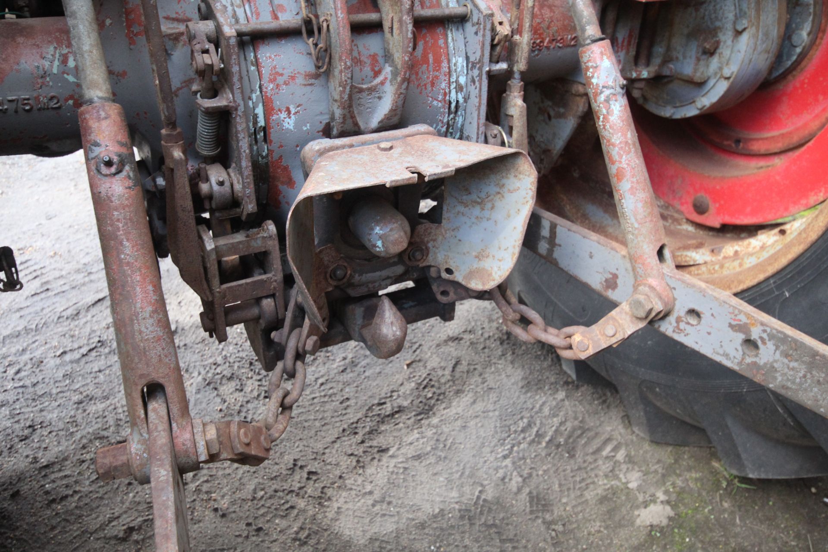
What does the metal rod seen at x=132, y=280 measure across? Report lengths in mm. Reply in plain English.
The physical width of the metal rod seen at x=132, y=280 comes out to 46 mm.
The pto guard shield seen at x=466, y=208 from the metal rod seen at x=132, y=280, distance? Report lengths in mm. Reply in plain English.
Measured point to point, the pto guard shield seen at x=466, y=208 and the metal rod seen at x=132, y=280 are 383 mm apart.
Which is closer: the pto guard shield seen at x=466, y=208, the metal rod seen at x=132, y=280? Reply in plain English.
When the pto guard shield seen at x=466, y=208 and the metal rod seen at x=132, y=280 are compared by distance to the camera, the closer is the metal rod.
